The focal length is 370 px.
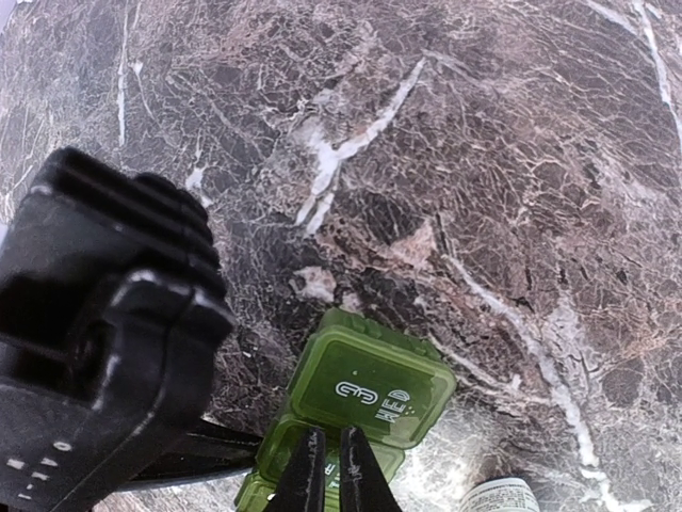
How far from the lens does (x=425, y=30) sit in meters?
0.104

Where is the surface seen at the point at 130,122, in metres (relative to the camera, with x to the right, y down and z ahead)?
(-0.100, -0.067, 0.154)

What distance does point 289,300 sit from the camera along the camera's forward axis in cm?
12.8

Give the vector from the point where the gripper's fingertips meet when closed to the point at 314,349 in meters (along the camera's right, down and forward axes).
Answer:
(-0.005, -0.027, 0.002)

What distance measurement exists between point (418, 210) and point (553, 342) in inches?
2.36

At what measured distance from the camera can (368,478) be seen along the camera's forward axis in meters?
0.067

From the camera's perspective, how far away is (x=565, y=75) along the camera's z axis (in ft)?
0.292

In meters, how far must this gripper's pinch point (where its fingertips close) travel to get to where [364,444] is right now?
0.017

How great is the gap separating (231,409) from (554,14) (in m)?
0.193

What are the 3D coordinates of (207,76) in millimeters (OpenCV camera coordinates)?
(-52, -76, 136)

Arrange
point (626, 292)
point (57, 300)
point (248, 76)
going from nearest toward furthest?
point (57, 300), point (626, 292), point (248, 76)

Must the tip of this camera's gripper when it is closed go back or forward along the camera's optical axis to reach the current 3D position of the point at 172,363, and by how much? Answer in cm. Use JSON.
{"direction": "back", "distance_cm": 6.4}

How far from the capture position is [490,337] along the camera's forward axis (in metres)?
0.104

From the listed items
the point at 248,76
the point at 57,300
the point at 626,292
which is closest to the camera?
the point at 57,300

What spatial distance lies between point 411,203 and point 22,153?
29.1 centimetres

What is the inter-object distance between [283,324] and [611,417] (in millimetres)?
121

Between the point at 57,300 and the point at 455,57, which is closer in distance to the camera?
the point at 57,300

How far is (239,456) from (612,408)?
0.131m

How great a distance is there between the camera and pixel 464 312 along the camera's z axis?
0.350 ft

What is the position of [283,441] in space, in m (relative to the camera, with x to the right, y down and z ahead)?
(-0.015, 0.057, 0.103)

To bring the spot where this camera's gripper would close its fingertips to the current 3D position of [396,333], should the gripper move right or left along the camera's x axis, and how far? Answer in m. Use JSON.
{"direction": "right", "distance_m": 0.018}

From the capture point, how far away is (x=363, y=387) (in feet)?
0.305

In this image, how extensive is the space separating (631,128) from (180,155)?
0.169 meters

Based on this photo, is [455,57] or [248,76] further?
[248,76]

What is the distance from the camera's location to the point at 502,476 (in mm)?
103

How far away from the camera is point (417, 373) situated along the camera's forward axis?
0.090m
